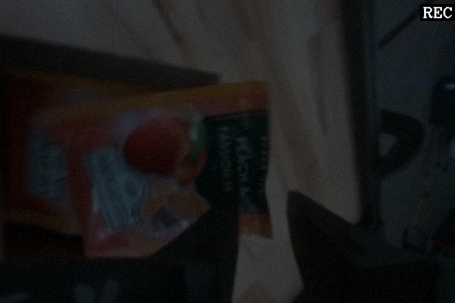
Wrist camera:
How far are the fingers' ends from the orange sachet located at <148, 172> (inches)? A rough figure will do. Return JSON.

{"result_in": 2}

